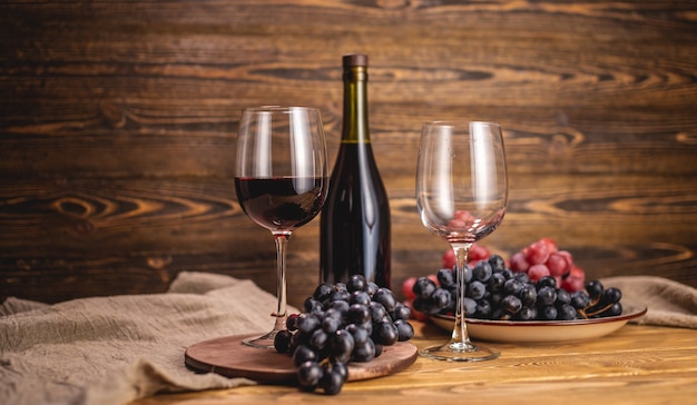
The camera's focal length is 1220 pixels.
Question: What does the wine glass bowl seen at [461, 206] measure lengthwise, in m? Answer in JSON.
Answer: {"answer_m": 0.22}

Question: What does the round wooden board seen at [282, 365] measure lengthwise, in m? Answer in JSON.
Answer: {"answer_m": 0.20}

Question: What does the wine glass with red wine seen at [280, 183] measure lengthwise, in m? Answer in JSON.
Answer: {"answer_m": 0.22}

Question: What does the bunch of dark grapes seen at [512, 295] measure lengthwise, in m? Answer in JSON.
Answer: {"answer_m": 0.21}

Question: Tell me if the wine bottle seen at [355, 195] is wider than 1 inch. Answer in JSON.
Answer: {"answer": true}

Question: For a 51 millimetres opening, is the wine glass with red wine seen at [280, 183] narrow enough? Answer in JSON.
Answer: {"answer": false}

